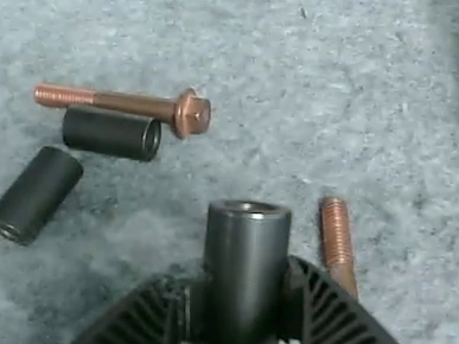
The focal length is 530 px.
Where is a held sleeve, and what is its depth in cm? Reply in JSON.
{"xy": [247, 239], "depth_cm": 11.9}
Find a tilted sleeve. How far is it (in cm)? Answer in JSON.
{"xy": [34, 193], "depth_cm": 18.9}
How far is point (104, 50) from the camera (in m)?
0.243
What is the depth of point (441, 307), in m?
0.179
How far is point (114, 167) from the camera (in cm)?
20.9
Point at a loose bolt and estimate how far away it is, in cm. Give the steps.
Pixel: (338, 242)
Edge pixels: (321, 250), (351, 246)
Size in the image = √((351 - 321)² + (250 - 246)²) = 30 px
True size ≈ 1.0 cm
Distance = focal length × true size / size in the image = 530 × 1.0 / 30 = 17.7 cm
